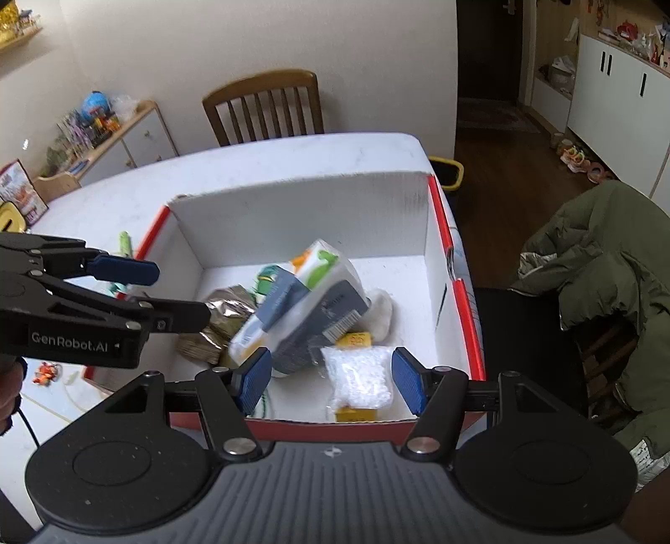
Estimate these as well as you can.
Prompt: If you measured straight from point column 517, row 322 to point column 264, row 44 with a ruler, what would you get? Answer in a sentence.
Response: In the real scene, point column 517, row 322 and point column 264, row 44 are separated by 1234 mm, point to point.

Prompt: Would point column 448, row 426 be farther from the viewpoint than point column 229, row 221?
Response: No.

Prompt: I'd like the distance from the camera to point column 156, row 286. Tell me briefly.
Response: The scene depth at point column 156, row 286 is 283 mm.

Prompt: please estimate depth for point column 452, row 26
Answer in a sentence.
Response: In this image, the depth of point column 452, row 26 is roughly 817 mm.

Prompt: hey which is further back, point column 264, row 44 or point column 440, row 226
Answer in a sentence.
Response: Of the two, point column 264, row 44 and point column 440, row 226, the farther is point column 264, row 44.

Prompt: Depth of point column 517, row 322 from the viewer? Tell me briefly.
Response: Point column 517, row 322 is at a depth of 584 mm.

